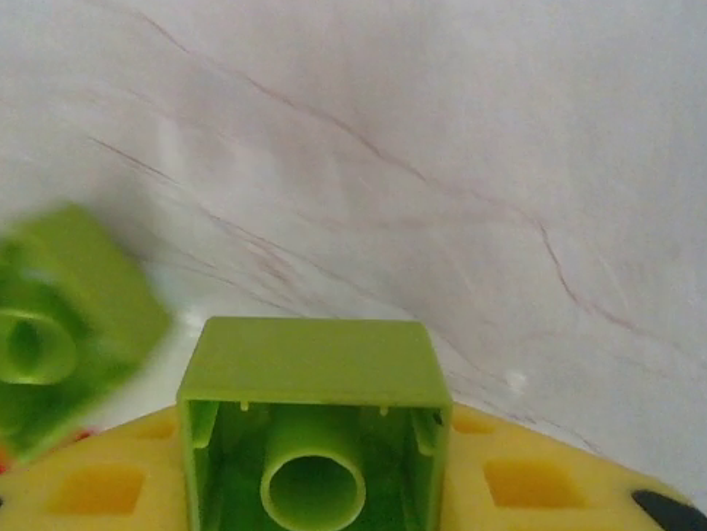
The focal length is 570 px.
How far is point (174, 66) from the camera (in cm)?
10.3
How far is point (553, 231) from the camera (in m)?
0.102
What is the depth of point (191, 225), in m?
0.109
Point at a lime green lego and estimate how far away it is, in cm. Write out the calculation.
Pixel: (314, 419)
Edges: (182, 441), (446, 441)
Span in the image = 446 - 182 = 264 px
Real span ≈ 3.1 cm
Depth = focal length · real span / span in the image = 570 · 3.1 / 264 = 6.7 cm
